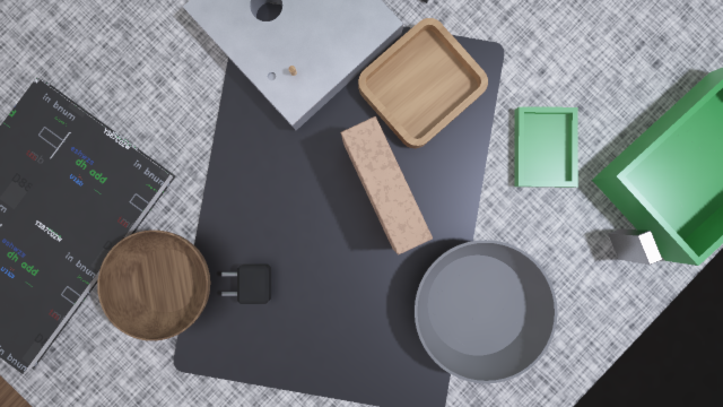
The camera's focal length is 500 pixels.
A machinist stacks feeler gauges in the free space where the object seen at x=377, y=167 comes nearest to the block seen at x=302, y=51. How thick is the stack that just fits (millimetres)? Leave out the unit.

42

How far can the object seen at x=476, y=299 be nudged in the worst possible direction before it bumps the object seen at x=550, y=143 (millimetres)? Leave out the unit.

63

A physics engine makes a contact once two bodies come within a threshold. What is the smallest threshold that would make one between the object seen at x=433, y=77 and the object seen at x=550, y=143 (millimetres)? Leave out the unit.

38

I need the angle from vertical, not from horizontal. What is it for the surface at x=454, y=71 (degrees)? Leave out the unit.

90

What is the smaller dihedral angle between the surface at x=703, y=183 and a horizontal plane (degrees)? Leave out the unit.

0

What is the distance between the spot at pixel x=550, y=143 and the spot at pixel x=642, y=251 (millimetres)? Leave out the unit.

131

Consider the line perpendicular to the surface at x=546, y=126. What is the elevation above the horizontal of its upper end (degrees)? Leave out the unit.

90

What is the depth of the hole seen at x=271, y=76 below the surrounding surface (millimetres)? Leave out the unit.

5

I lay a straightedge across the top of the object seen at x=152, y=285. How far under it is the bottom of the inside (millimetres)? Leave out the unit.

33

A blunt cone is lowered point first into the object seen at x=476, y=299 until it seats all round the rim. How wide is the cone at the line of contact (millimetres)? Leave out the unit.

125

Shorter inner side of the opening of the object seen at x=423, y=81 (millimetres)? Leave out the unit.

79

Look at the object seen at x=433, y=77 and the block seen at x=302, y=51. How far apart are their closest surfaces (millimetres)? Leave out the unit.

5

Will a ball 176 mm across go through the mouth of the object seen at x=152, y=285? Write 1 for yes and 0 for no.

0

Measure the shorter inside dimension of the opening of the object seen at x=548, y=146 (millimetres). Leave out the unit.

47

